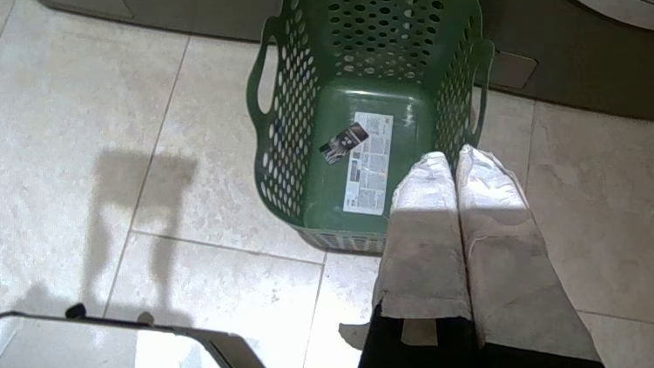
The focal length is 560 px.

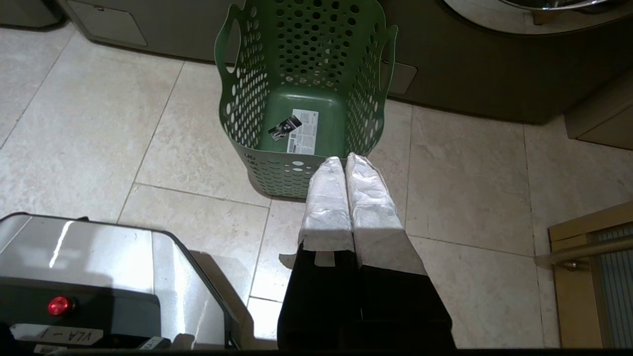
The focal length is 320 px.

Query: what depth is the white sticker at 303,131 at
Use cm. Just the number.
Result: 88.0
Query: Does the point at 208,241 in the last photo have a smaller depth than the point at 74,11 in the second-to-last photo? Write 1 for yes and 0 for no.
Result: 1
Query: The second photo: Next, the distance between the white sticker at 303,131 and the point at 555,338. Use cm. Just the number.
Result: 80.5
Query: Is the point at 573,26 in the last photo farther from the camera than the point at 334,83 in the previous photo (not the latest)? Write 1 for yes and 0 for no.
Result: 0
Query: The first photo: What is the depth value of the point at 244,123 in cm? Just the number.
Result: 107.7
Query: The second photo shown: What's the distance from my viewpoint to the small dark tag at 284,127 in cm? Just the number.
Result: 87.7
